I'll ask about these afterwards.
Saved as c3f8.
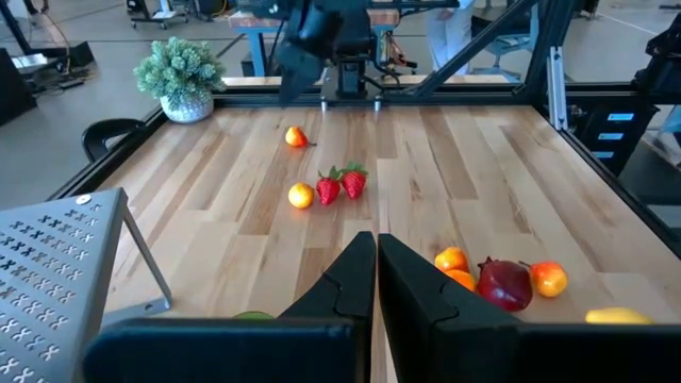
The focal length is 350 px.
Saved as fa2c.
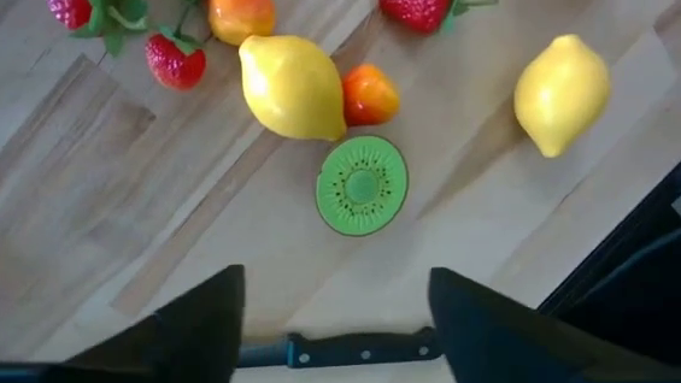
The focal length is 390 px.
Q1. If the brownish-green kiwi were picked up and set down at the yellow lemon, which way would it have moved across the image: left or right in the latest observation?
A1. right

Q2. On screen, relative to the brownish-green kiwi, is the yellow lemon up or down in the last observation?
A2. up

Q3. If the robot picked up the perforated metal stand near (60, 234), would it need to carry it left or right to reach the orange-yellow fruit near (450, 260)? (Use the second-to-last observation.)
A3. right

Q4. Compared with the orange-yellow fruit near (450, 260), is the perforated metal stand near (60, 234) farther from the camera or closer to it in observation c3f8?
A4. closer

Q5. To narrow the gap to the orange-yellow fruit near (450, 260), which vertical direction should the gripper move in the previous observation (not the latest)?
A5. down

